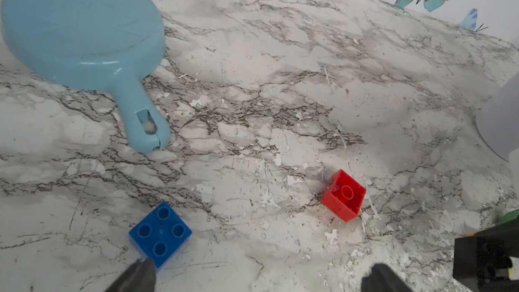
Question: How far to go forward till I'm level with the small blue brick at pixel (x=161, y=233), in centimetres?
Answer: 8 centimetres

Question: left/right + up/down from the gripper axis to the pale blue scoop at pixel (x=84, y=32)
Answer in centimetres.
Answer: Left by 16 centimetres / up by 3 centimetres

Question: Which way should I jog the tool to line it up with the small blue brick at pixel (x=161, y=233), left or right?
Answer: Left

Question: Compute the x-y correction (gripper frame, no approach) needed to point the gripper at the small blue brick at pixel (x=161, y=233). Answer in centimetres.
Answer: Left by 7 centimetres / down by 7 centimetres

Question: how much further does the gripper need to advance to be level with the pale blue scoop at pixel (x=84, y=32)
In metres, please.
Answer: 0.20 metres

